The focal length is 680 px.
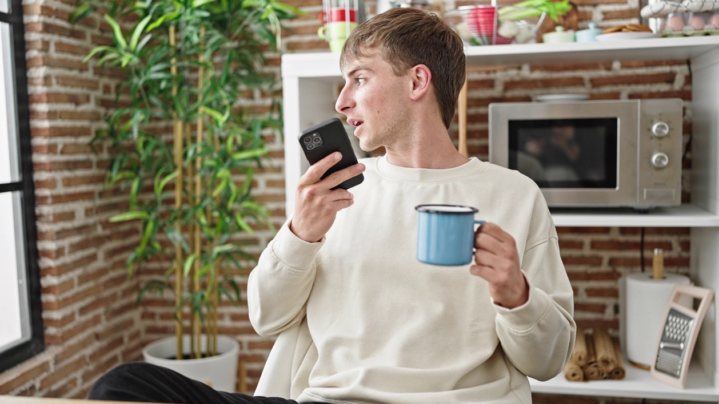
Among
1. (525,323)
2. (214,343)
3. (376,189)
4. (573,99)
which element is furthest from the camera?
(214,343)

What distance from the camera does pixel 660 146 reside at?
2073mm

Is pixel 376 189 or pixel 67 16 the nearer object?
pixel 376 189

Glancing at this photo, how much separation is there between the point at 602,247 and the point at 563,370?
543 millimetres

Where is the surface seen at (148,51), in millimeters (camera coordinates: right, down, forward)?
(-747, -536, 2424)

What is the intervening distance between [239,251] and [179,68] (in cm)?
73

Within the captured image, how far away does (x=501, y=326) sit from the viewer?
1224mm

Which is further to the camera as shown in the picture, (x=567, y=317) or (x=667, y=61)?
(x=667, y=61)

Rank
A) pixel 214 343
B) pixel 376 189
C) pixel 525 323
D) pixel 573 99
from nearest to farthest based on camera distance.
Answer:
pixel 525 323 < pixel 376 189 < pixel 573 99 < pixel 214 343

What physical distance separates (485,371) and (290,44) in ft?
5.67

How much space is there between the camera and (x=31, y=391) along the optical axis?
2226 mm

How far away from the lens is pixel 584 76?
96.6 inches

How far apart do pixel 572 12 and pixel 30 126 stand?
1.89 meters

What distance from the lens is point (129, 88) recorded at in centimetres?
277

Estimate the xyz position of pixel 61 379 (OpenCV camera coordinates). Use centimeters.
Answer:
(-103, 62, 237)

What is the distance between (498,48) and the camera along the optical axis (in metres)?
2.04

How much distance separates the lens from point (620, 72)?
2425 mm

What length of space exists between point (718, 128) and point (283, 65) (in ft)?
4.31

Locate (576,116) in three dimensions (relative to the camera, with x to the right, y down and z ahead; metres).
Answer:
(0.67, -0.27, 2.12)

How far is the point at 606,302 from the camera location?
2513mm

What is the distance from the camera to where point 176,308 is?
107 inches

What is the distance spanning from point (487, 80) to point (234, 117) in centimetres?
96

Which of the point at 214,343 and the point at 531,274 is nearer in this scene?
the point at 531,274
